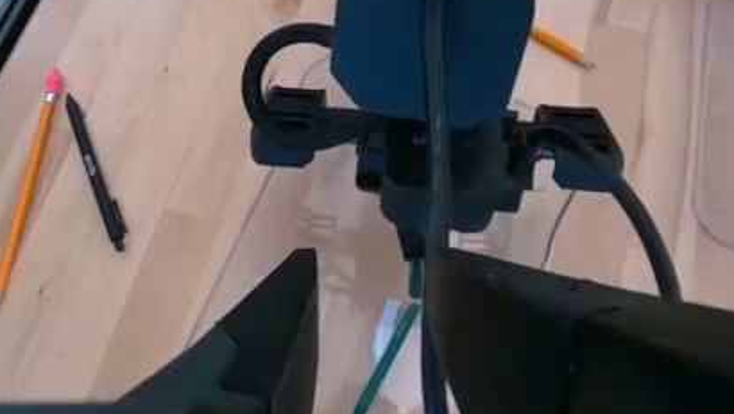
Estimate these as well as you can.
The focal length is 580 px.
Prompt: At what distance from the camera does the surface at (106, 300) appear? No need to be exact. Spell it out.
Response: Four hundred nine millimetres

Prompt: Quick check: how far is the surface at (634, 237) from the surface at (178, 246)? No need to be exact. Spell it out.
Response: Three hundred twenty-eight millimetres

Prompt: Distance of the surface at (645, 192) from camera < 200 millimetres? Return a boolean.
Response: False

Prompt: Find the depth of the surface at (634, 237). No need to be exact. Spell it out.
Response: Four hundred twenty-seven millimetres

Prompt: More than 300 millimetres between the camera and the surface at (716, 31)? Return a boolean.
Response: True

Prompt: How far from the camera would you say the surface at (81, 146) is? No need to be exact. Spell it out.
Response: Four hundred forty-two millimetres

